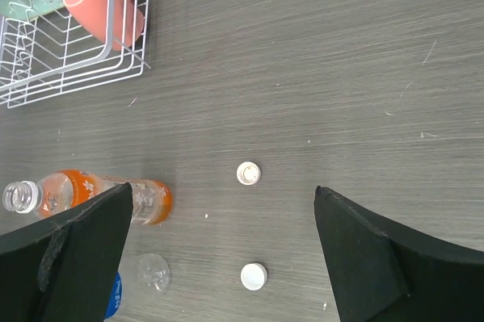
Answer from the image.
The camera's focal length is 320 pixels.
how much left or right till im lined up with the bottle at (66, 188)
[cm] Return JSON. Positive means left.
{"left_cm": 16.0}

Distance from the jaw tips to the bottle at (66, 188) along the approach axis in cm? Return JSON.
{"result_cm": 9.5}

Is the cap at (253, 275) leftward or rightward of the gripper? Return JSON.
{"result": "right"}

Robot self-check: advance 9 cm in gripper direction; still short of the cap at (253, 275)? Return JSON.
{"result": false}

